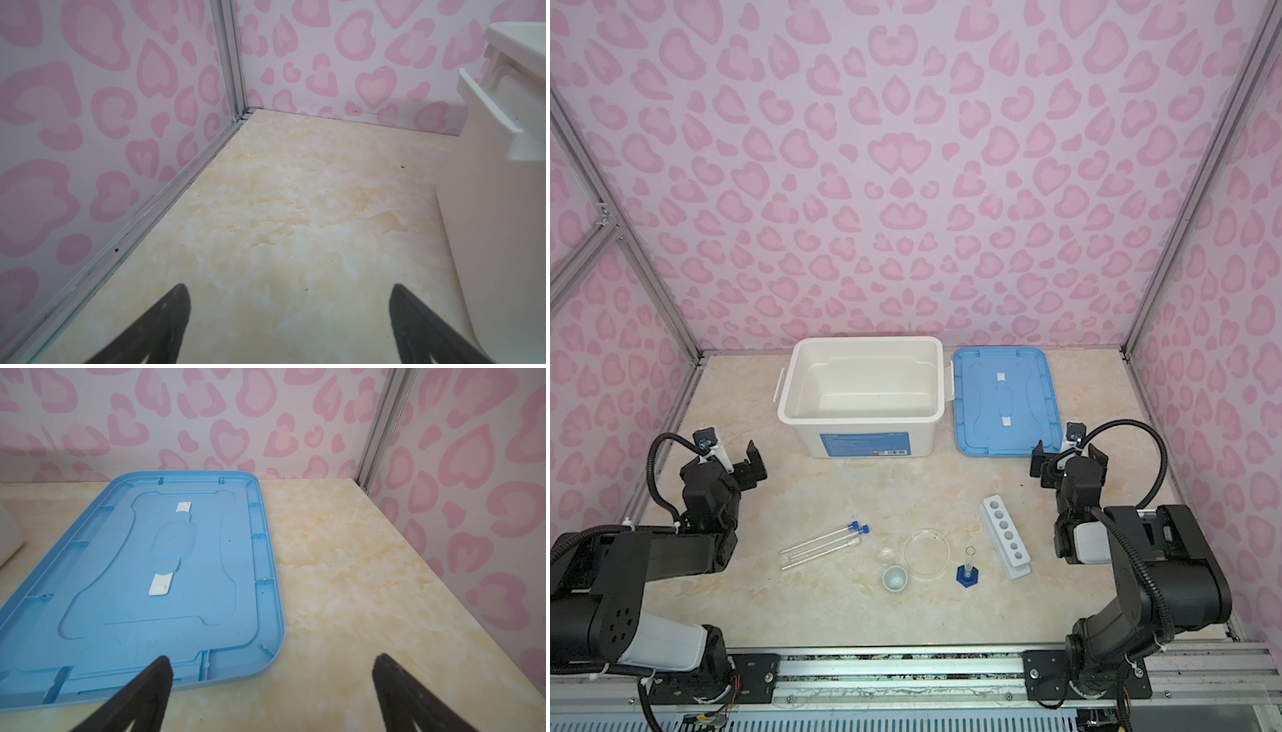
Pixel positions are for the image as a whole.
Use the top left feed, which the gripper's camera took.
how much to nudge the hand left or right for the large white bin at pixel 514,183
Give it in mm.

Right 149 mm

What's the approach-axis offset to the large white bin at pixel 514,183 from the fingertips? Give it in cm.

Approximately 5.6 cm

